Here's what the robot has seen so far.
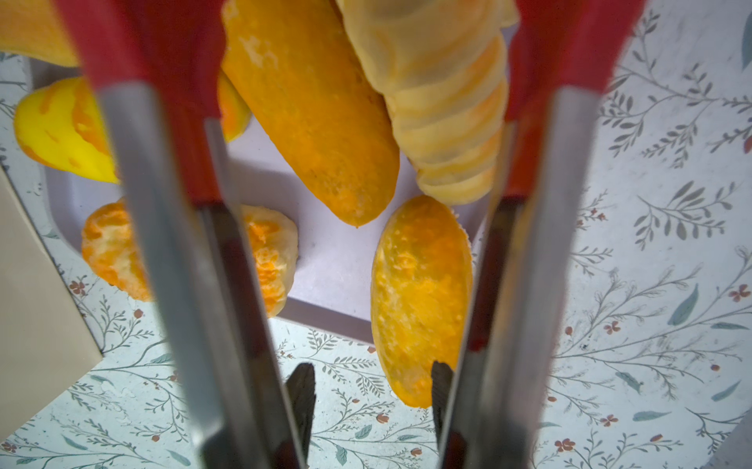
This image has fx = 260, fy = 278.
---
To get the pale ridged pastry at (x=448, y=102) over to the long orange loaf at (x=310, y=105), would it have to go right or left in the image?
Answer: left
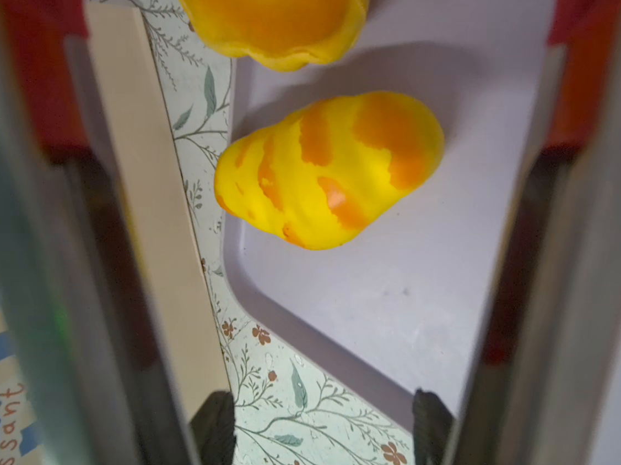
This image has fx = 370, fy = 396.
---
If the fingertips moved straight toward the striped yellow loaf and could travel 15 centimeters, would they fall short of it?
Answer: no
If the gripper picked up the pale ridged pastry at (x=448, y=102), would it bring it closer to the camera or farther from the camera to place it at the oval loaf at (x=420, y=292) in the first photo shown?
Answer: farther
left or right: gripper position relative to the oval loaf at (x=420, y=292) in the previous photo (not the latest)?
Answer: left
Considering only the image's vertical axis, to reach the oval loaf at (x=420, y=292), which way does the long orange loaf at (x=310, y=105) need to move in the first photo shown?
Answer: down
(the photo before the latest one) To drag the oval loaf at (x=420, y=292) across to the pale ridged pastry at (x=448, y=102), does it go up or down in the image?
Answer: up
